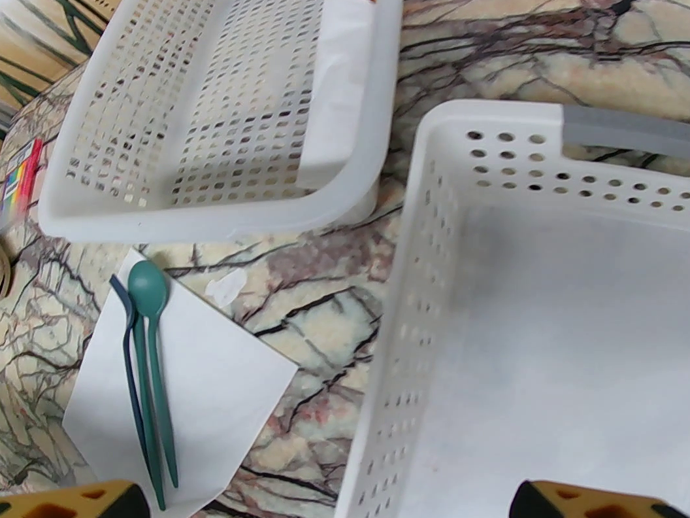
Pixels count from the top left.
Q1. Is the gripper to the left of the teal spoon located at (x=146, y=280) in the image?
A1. no

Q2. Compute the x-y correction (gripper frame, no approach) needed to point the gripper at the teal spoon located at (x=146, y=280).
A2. left 14.7 centimeters, down 7.4 centimeters

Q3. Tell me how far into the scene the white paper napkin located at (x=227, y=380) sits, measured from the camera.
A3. 28.8 centimeters

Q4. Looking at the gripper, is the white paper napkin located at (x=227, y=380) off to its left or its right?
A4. left

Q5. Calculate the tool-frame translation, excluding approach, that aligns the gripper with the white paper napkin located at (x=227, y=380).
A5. left 7.5 centimeters, down 11.9 centimeters

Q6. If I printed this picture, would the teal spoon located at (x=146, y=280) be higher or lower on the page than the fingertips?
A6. higher

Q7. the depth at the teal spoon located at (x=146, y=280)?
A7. 31.9 centimeters

